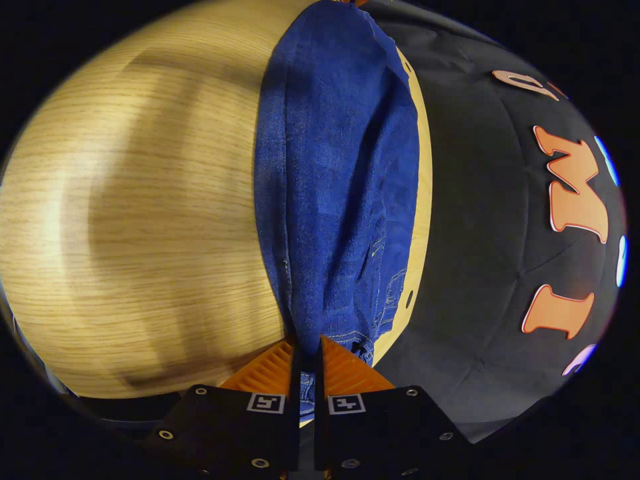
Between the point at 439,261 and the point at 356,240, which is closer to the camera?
the point at 356,240

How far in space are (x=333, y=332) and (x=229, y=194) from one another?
0.411ft

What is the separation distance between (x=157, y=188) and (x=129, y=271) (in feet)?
0.116

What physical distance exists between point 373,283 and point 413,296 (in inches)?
16.43

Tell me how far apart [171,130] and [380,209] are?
17.4 cm

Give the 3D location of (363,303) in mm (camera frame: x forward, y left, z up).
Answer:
(173, -38, -61)

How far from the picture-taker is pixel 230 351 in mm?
90

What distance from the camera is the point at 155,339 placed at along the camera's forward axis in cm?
5.8

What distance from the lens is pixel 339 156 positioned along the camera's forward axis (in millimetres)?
130

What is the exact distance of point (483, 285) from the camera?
452mm

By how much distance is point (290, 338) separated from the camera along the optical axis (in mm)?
121

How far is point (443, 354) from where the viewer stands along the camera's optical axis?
49.5 centimetres

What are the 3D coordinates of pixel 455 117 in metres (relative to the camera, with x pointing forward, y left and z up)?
(0.454, -0.433, 0.432)

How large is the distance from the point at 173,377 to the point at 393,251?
0.827ft

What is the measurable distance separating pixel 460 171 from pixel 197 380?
2.286 ft

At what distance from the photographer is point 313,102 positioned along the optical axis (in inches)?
3.95

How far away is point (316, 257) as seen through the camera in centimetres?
11.1

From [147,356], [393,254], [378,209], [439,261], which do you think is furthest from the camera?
[439,261]

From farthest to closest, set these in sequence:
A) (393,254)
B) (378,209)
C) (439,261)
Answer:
(439,261) → (393,254) → (378,209)

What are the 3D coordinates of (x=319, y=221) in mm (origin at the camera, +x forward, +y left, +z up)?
(115, 0, 11)

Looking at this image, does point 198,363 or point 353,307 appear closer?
point 198,363

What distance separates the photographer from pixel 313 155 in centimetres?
10.9

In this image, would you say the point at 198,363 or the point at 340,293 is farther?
the point at 340,293
